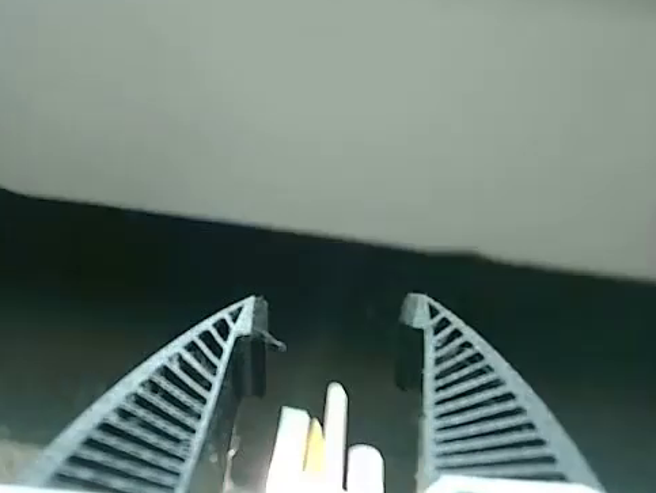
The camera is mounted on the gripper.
Question: Tell me the distance from the camera to the pale wall at x=299, y=74. Use cm. Leave out the unit.
Answer: 35.2

Question: Identify the one closer to the camera: the spot at x=292, y=397 or the spot at x=446, y=420.
Answer: spot at x=446, y=420

Question: i need the depth for the spot at x=527, y=485
Use cm. Leave out the unit.
Answer: 8.1

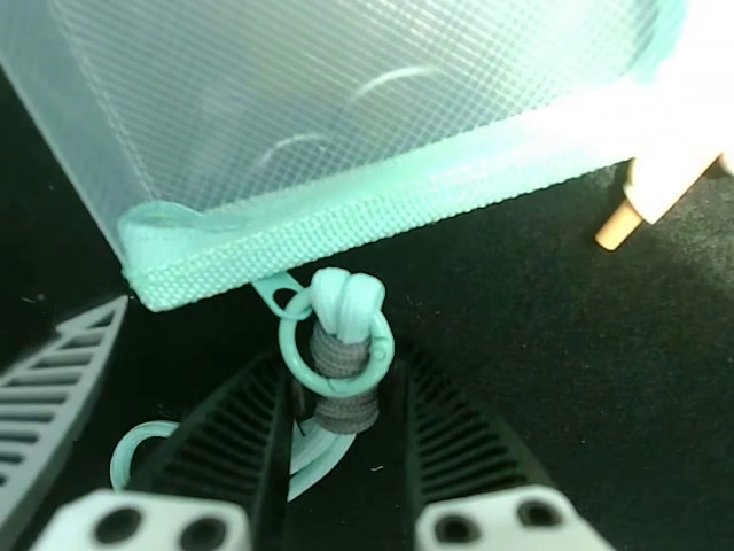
Question: Tell me the distance from the camera to the spot at x=342, y=222. Use cm. Leave out the unit.
Answer: 11.3

Question: Identify the one closer to the camera: the cream pen at x=642, y=196 or the spot at x=181, y=445.
Answer: spot at x=181, y=445

Question: i need the depth for the spot at x=181, y=145
Use cm. Leave out the unit.
Answer: 11.8

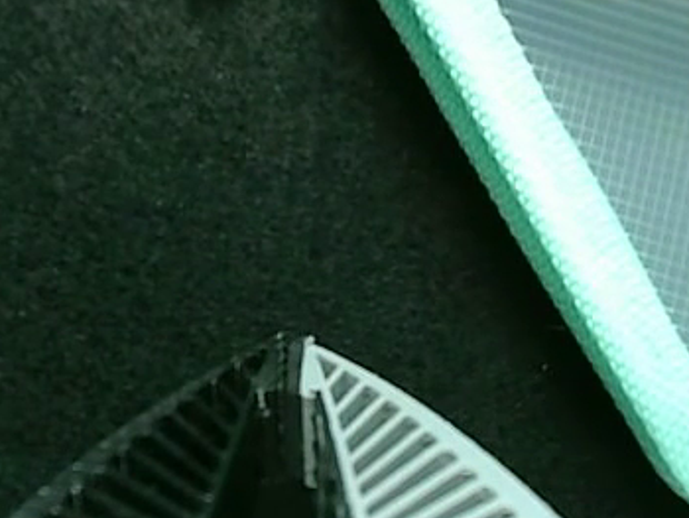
Question: Tell me the distance from the camera to the pouch at x=688, y=158. Use cm. Leave out the unit.
Answer: 14.7

Question: i need the depth for the spot at x=445, y=186
Use cm. Leave out the unit.
Answer: 15.3

